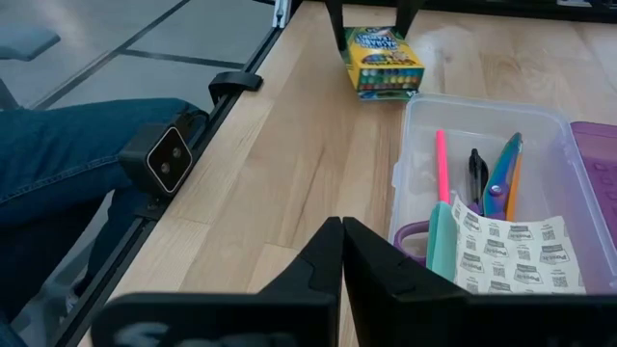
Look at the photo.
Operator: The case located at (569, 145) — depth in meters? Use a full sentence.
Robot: Relative to the camera, the case located at (569, 145) sits at a depth of 0.250 meters.
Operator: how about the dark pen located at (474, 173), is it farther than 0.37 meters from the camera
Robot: No
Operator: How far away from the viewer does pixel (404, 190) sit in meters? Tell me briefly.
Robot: Pixel (404, 190) is at a depth of 0.267 meters.
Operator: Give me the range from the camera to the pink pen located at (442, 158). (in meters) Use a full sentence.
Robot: The distance between the lens and the pink pen located at (442, 158) is 0.282 meters.
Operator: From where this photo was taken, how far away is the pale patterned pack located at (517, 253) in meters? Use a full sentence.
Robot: The pale patterned pack located at (517, 253) lies at roughly 0.186 meters from the camera.
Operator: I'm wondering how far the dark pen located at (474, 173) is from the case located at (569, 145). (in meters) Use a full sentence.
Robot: Taking depth into account, the case located at (569, 145) and the dark pen located at (474, 173) are 0.074 meters apart.
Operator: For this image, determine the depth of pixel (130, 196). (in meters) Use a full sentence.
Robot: Relative to the camera, pixel (130, 196) sits at a depth of 0.656 meters.
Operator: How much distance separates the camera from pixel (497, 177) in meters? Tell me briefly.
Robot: Pixel (497, 177) lies at roughly 0.251 meters from the camera.
